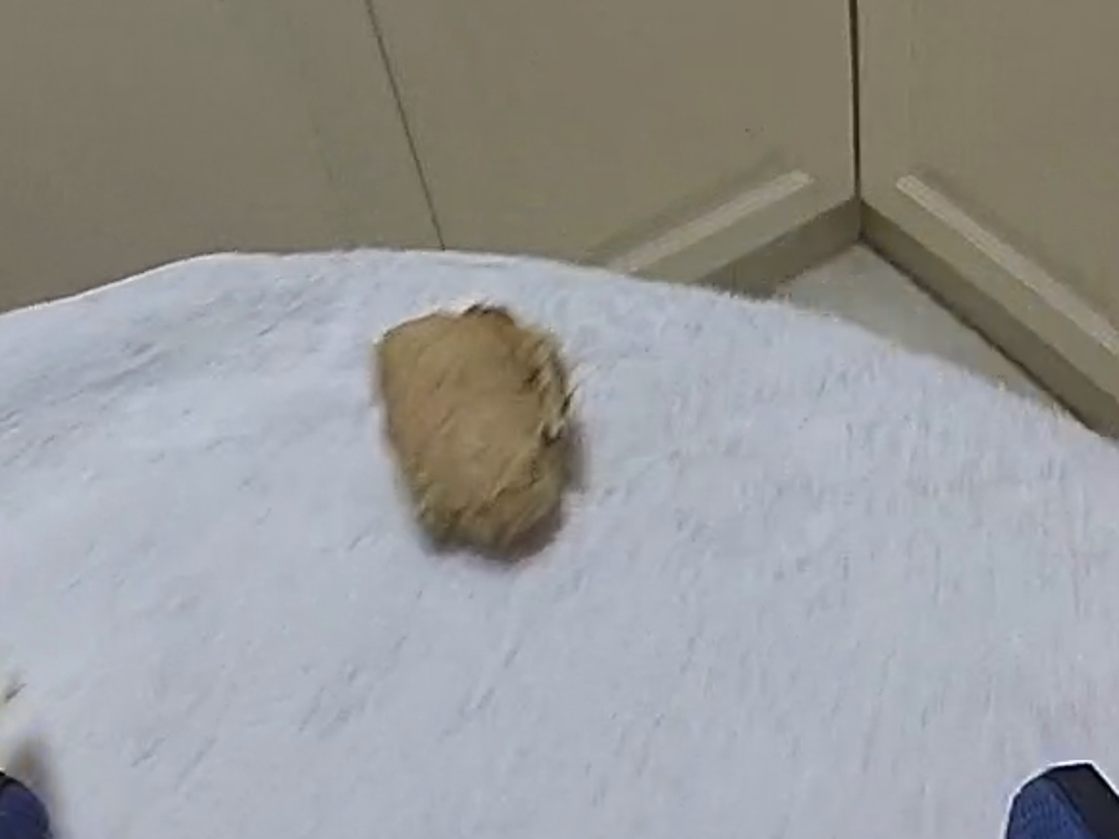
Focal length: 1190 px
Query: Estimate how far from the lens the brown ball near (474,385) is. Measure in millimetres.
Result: Around 183 mm.
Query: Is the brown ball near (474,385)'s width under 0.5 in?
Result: Nope
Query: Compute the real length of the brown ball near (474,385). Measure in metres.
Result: Roughly 0.040 m.
